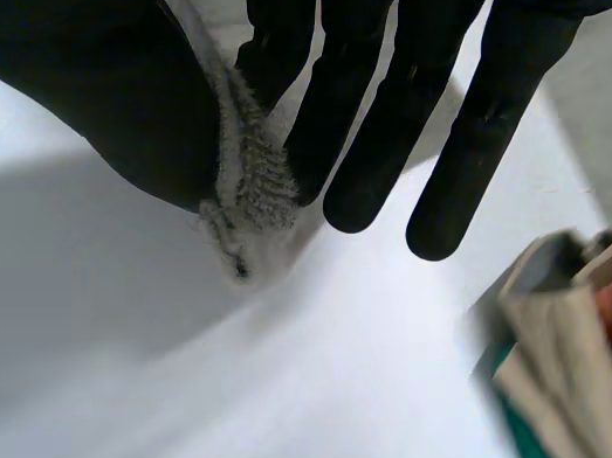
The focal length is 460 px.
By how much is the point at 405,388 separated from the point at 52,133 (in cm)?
21.6

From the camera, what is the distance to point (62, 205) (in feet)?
0.56

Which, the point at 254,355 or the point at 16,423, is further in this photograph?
the point at 254,355

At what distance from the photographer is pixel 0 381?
139 mm

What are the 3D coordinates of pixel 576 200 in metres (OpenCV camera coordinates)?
(0.326, -0.035, 0.565)

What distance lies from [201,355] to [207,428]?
28 mm

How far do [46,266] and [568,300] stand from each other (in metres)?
0.26

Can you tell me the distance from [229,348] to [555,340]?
0.606 feet

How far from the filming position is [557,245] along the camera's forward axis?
0.39 m

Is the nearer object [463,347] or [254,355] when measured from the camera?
[254,355]

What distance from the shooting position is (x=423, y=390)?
0.27 m

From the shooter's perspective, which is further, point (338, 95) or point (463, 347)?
point (463, 347)

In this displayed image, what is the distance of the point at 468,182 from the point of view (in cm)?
12.0

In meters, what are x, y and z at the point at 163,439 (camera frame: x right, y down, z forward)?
(-0.053, 0.078, 0.165)

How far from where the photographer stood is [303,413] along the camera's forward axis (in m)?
0.21

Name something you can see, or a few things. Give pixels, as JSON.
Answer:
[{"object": "towel", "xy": [251, 184]}]

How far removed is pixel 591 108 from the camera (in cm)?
59.2

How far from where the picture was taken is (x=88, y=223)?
173mm
